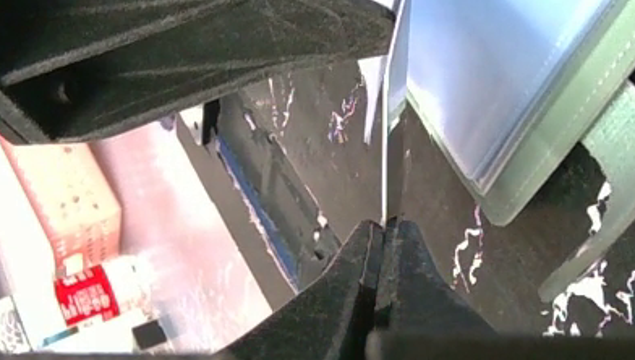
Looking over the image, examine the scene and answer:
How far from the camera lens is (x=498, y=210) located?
195 mm

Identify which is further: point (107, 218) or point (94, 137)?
point (107, 218)

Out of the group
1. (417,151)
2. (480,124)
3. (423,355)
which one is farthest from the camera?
(417,151)

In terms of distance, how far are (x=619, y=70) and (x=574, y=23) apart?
1.5 centimetres

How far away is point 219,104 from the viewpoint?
41.6cm

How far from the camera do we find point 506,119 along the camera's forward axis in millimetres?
177

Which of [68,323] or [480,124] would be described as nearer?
[480,124]

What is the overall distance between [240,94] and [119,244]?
1.712 ft

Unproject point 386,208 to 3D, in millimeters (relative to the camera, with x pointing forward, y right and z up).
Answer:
(261, 26, -10)

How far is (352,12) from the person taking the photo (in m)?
0.143

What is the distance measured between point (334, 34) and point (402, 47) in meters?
0.058

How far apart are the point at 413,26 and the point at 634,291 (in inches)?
3.73

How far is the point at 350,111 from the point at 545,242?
0.338 feet

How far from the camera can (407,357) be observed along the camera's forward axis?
3.3 cm

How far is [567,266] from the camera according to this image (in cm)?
18.1

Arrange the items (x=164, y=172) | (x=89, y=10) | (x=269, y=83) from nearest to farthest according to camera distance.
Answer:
(x=89, y=10), (x=269, y=83), (x=164, y=172)

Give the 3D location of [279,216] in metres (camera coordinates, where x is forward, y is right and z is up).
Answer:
(0.375, -0.018, -0.019)

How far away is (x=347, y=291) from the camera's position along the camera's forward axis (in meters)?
0.101

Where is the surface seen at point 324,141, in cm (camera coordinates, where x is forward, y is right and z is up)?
(29.3, 0.4, 1.6)

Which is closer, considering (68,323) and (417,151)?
(417,151)

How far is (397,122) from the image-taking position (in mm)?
234

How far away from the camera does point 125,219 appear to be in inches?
31.61
